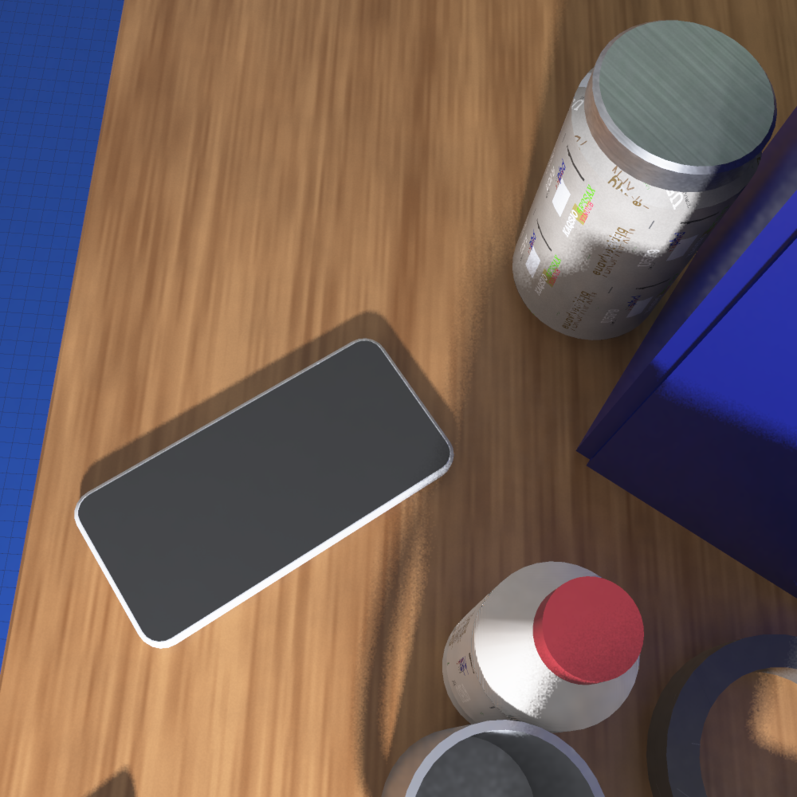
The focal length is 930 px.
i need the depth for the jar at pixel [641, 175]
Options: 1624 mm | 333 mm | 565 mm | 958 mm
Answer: 333 mm
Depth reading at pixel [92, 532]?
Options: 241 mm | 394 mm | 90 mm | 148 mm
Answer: 394 mm
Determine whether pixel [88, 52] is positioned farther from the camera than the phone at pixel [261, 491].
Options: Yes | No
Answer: Yes
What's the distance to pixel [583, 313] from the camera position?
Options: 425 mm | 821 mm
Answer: 425 mm
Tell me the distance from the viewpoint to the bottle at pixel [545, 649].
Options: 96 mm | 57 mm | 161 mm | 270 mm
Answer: 270 mm
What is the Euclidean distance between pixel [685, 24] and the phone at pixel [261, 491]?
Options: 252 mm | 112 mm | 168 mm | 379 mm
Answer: 252 mm
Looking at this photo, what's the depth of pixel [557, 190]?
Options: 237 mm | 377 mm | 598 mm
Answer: 377 mm
